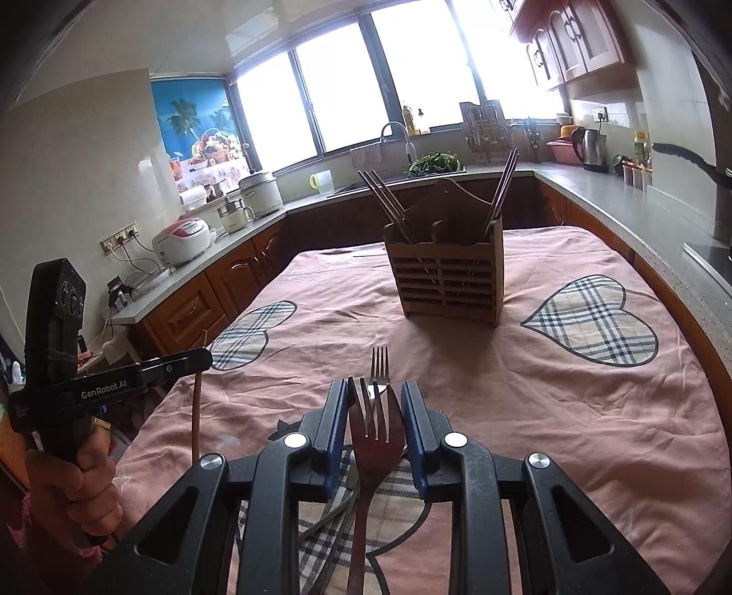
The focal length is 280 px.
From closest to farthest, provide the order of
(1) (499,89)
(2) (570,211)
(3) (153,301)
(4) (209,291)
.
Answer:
1. (2) (570,211)
2. (3) (153,301)
3. (4) (209,291)
4. (1) (499,89)

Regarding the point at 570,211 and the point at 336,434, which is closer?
the point at 336,434

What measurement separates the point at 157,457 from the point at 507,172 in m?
0.608

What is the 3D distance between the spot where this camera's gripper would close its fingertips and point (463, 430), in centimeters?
15.5

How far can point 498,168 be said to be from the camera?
1234 mm

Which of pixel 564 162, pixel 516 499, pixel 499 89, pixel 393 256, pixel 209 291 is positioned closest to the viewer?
pixel 516 499

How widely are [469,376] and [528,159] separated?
1.691 m

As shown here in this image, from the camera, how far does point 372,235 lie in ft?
5.126

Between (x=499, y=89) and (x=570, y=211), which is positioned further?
(x=499, y=89)

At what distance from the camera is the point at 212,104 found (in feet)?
5.338

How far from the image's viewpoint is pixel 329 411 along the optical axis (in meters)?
0.095

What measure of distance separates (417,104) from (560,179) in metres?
1.346

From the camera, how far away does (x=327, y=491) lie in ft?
0.211

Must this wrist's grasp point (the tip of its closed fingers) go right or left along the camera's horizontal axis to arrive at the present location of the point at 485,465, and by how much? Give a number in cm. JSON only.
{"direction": "right", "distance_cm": 2.9}

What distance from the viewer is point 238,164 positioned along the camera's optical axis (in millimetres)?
2039

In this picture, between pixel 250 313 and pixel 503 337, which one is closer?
pixel 503 337

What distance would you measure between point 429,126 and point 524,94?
2.587ft

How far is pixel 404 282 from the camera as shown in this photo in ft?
1.297

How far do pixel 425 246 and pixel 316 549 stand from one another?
0.347 meters

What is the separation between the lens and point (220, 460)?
0.062 m

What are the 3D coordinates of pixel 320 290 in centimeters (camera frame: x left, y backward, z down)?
(10.8, -58.1, -5.0)

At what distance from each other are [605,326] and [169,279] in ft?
4.740

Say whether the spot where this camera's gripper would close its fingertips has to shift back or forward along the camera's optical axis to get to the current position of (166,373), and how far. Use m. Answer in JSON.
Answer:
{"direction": "forward", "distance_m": 0.028}

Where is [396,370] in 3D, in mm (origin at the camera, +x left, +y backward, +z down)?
(-29, -332, 67)

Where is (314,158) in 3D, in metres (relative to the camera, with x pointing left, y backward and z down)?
(0.482, -2.060, -1.296)

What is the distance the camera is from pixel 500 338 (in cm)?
33.0

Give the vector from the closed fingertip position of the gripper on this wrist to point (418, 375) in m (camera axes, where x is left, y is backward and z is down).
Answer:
(-0.052, -0.185, 0.034)
